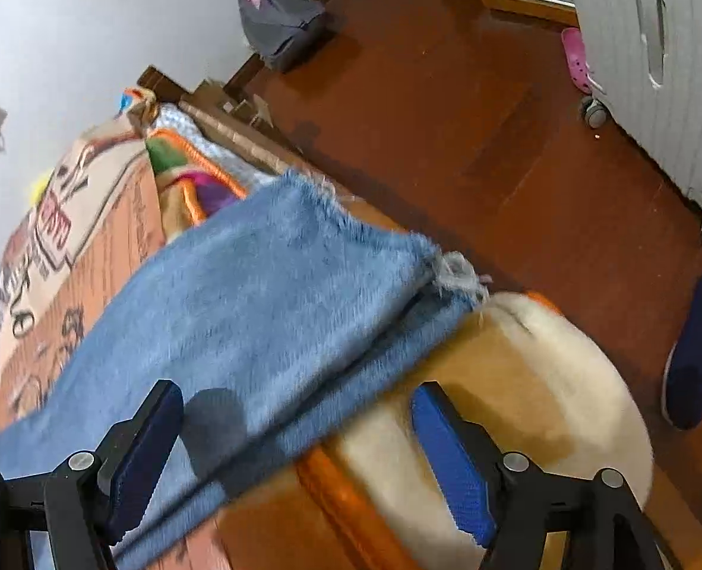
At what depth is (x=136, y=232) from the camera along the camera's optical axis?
9.63 inches

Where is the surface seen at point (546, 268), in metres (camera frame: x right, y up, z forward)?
(0.346, 0.030, 0.578)

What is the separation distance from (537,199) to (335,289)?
2.088ft

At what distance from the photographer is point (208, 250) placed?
0.522ft

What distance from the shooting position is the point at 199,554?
8.9 centimetres

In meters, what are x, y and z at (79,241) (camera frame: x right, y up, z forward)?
(-0.288, 0.050, 0.312)

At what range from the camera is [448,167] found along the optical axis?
75.2 cm

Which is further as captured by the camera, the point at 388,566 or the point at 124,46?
the point at 124,46

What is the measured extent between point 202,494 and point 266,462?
2.6 cm

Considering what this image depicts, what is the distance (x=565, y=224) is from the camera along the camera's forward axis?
580mm

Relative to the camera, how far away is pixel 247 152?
1.617 feet

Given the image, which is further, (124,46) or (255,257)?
(124,46)

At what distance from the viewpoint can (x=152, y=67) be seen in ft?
2.40

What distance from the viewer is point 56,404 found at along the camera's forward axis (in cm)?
16.9

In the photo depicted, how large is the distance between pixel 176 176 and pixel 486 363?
0.979 feet

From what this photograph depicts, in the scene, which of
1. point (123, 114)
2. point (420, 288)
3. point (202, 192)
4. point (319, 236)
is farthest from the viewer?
point (123, 114)

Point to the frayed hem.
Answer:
[453,271]

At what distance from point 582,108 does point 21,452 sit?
3.220 feet
